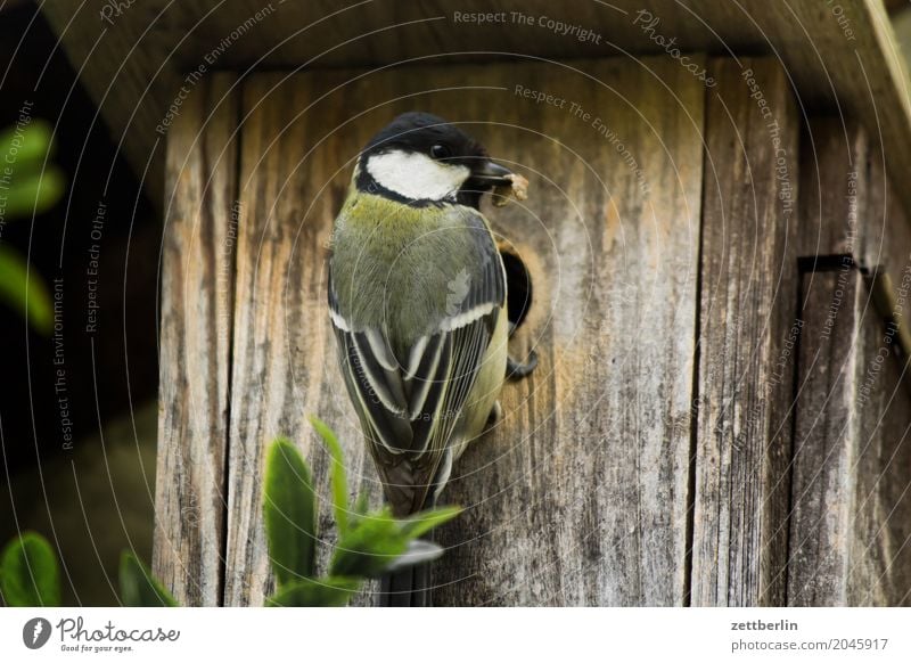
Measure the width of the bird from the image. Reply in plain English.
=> Roughly 0.049 m.
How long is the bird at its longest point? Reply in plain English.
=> 0.137 m.
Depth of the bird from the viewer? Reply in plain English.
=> Around 0.533 m.
